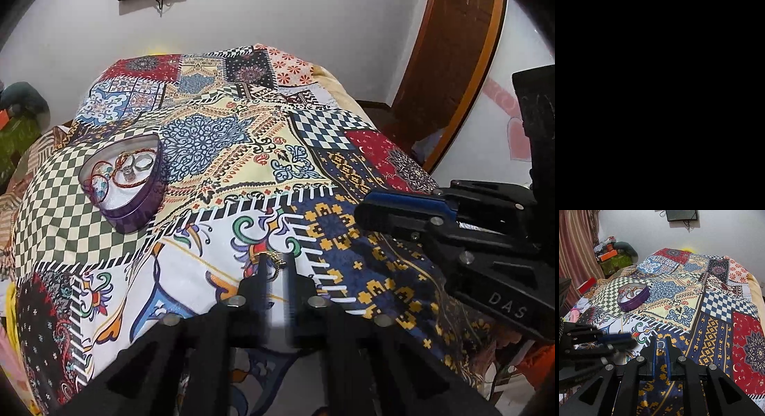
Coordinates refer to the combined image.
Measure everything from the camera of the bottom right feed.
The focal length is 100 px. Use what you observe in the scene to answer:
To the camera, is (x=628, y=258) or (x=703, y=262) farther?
(x=628, y=258)

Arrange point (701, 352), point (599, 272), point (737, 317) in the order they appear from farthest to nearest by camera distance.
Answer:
point (599, 272) > point (737, 317) > point (701, 352)

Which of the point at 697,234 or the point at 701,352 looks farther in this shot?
the point at 697,234

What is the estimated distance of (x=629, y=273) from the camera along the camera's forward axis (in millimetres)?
459

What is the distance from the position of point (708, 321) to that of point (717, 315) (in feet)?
0.115

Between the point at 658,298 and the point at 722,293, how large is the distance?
0.750 ft

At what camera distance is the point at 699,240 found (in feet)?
3.238

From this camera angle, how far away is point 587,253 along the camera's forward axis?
1184mm

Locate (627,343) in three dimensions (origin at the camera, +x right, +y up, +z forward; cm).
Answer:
(-5.4, -4.8, 14.3)

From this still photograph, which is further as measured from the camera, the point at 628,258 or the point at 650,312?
the point at 628,258

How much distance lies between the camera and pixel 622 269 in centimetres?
110.0

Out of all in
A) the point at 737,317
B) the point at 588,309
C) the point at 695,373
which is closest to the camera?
the point at 695,373

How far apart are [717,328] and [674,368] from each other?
0.520 ft

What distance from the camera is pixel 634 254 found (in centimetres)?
149.9

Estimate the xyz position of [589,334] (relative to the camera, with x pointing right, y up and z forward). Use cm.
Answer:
(-11.0, -3.3, 12.0)

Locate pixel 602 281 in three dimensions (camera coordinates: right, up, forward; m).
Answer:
(-0.647, 0.350, 0.918)

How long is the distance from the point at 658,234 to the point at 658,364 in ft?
5.244

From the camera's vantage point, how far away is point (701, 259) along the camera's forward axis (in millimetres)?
579

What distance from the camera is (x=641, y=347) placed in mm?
153

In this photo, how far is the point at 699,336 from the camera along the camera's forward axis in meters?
0.170

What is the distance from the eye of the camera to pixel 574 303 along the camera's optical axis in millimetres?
1241

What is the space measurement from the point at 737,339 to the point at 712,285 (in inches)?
10.04
